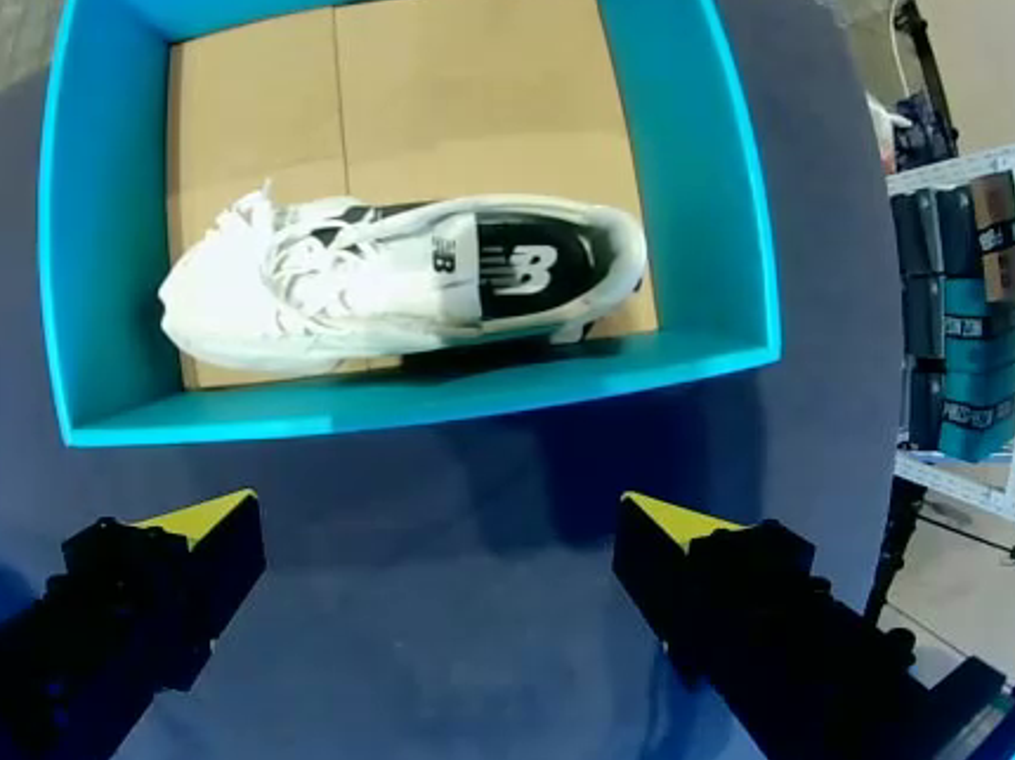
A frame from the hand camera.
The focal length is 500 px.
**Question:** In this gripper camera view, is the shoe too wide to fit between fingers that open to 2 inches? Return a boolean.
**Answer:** True

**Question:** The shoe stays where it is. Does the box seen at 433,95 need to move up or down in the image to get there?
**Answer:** down

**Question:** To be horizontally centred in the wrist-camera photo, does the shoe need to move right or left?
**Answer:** right

